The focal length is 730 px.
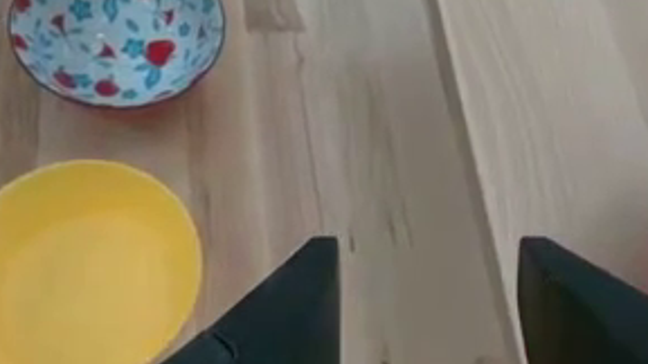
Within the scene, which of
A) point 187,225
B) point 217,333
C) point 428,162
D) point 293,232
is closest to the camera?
point 217,333

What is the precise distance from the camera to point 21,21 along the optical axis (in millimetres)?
417

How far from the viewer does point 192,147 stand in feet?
1.492

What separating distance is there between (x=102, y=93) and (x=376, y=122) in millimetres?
173

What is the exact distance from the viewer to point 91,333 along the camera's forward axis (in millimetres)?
397

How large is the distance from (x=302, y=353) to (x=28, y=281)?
36.6cm

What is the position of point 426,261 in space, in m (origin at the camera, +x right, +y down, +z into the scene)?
(0.062, 0.048, 0.445)

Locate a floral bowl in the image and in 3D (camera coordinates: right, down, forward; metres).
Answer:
(118,21), at (-0.131, -0.103, 0.468)

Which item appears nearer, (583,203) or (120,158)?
(583,203)

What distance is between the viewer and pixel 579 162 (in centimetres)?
31.7

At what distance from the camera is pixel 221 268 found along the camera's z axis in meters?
0.426

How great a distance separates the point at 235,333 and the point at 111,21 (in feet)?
1.404

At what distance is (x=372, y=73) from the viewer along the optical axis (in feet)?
1.633

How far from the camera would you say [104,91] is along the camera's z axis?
1.475 ft

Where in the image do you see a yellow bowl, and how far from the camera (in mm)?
(73, 275), 408 mm

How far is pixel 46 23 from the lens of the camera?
0.438 metres

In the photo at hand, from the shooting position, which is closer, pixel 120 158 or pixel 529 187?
pixel 529 187

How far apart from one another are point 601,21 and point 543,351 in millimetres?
302

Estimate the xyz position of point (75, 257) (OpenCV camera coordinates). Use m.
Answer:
(-0.137, 0.041, 0.412)
